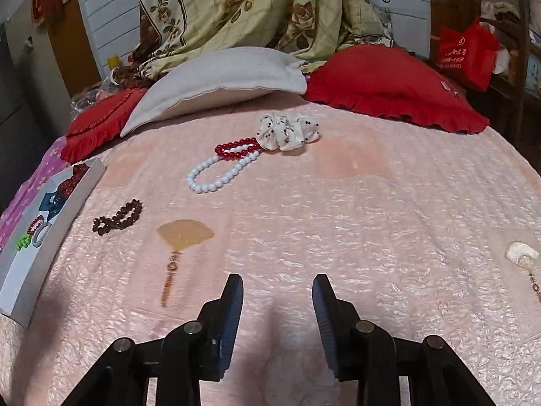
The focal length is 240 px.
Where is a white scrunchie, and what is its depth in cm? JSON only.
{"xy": [285, 133], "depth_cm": 29.9}
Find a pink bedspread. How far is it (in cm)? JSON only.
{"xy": [408, 215], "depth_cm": 22.2}
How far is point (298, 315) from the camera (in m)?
0.174
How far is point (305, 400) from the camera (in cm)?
12.9
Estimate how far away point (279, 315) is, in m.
0.177
